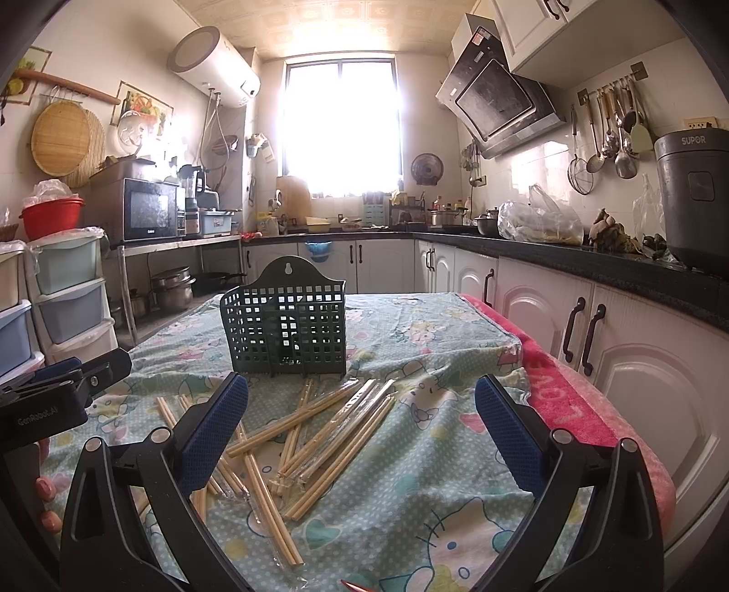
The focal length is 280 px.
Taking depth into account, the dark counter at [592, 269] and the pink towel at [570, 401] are 23 cm apart.
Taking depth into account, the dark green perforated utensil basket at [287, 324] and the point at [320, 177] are 237 cm apart.
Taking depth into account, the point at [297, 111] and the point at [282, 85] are 35 cm apart.
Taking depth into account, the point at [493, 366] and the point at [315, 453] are 28 cm apart.
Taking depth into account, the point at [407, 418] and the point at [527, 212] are 64 cm apart.
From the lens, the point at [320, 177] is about 242 cm away.
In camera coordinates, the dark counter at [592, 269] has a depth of 34 cm.
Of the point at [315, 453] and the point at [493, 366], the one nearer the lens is the point at [315, 453].
